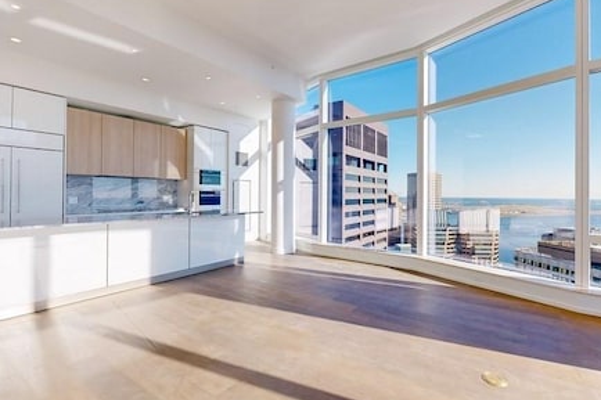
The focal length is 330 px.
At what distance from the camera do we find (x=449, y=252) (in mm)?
4731

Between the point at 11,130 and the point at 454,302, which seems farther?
the point at 11,130

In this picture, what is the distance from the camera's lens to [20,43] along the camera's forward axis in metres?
4.38

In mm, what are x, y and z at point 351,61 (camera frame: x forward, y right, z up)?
(5668, 943, 2445)

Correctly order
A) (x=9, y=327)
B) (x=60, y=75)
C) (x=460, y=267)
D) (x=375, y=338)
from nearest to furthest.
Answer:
(x=375, y=338) → (x=9, y=327) → (x=460, y=267) → (x=60, y=75)

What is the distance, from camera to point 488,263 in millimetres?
4206

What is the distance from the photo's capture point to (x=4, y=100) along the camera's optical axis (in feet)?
15.7

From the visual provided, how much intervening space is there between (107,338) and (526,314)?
3.85 metres

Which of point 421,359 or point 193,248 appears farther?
point 193,248

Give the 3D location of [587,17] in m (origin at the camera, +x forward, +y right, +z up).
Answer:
(3.05, 3.06, 1.94)

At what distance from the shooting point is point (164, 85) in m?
5.79

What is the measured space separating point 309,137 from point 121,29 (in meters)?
3.75

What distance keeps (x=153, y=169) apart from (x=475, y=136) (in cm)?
567

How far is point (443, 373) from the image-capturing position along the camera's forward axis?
2198mm

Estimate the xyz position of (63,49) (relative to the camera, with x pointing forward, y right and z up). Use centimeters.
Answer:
(446, -286, 188)

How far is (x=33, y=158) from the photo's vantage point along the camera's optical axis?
508 cm

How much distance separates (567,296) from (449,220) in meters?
1.76

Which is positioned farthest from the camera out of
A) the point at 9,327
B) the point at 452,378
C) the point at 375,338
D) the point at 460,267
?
the point at 460,267

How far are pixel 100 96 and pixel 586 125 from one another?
21.8ft

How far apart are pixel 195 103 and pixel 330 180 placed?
308cm

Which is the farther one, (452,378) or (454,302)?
(454,302)

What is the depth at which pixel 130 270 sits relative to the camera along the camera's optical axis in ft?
14.1

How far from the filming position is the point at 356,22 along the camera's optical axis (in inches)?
167
